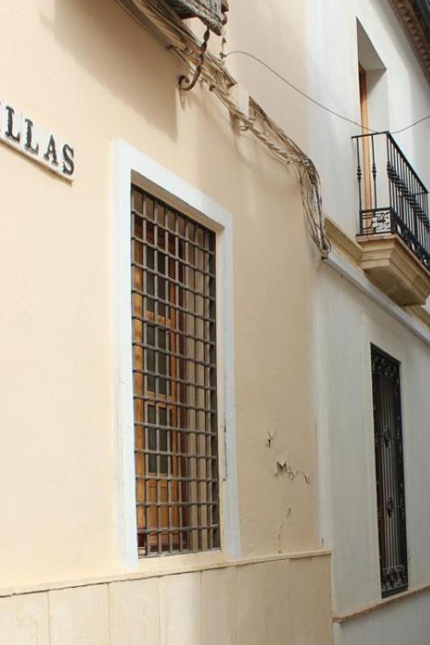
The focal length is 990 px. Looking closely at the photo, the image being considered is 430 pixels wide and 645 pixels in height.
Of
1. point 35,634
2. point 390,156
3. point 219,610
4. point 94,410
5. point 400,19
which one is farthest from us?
point 400,19

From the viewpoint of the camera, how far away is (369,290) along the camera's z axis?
9170mm

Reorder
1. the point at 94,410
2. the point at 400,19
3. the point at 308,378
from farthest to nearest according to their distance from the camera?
1. the point at 400,19
2. the point at 308,378
3. the point at 94,410

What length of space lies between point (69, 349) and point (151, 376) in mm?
982

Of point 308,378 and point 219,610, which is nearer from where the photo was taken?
point 219,610

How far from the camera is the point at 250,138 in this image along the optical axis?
6.80 metres

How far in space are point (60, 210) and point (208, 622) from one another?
2357mm

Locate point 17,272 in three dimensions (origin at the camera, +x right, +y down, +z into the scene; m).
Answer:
(-0.81, -0.20, 4.19)

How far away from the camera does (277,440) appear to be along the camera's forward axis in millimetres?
6709

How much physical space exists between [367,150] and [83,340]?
5.70 m

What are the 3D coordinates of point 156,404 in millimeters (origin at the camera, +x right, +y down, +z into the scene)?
(-315, 441, 5351)

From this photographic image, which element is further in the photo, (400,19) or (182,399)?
(400,19)

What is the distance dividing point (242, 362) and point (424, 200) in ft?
19.4

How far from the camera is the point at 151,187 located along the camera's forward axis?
542cm

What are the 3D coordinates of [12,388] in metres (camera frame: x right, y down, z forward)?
(-0.82, 0.27, 4.06)

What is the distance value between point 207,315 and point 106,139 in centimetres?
141

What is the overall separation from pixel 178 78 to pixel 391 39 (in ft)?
19.2

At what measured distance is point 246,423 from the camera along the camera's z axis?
623cm

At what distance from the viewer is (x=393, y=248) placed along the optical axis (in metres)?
8.95

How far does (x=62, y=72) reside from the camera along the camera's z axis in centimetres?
471

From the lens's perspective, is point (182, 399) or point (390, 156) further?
point (390, 156)

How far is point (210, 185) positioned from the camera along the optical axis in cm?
611

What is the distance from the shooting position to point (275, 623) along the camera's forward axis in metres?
6.21
